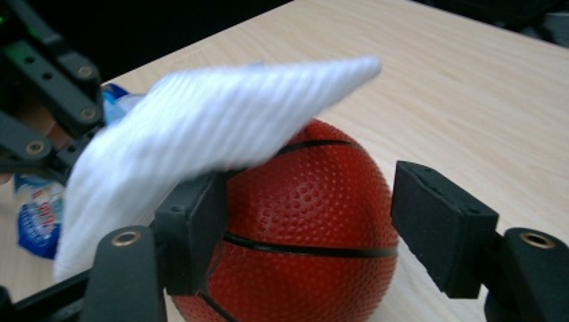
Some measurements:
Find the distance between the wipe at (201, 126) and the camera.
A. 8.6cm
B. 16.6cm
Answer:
A
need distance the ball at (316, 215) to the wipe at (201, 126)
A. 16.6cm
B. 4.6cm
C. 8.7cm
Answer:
B
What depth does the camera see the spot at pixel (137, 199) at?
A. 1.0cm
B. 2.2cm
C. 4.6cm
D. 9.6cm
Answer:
D
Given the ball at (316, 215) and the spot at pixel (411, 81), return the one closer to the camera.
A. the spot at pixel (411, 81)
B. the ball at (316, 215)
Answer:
B
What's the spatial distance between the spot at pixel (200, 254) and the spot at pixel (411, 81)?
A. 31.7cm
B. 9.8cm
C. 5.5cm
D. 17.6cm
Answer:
A
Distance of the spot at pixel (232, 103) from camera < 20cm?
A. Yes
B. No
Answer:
A
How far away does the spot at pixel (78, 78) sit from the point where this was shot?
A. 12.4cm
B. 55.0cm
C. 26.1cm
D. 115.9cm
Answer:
A
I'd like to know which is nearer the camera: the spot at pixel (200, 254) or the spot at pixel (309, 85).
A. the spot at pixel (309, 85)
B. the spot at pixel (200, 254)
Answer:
B
